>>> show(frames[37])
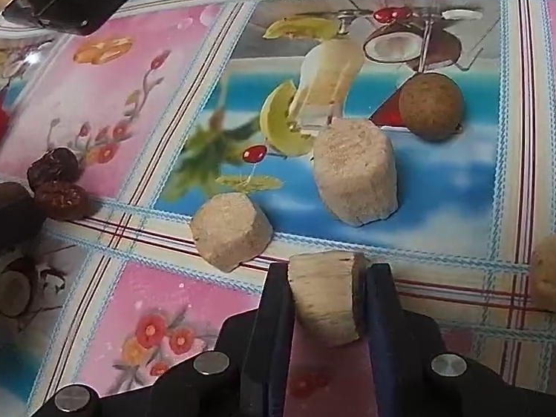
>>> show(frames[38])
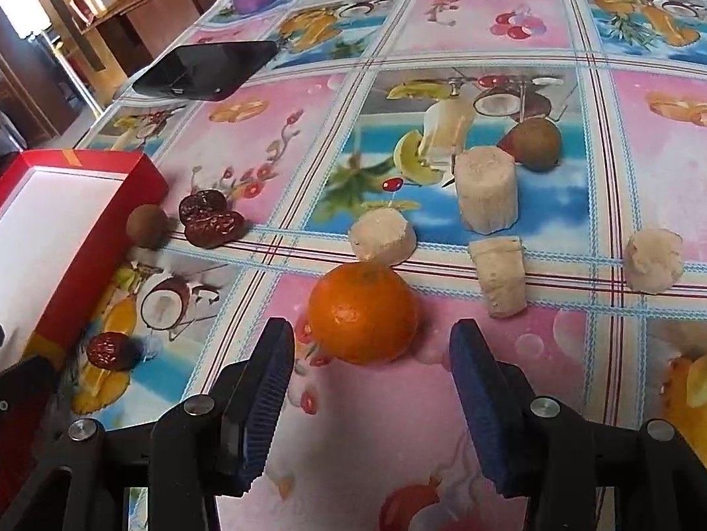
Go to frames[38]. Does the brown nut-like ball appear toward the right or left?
left
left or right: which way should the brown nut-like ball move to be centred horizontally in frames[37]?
left
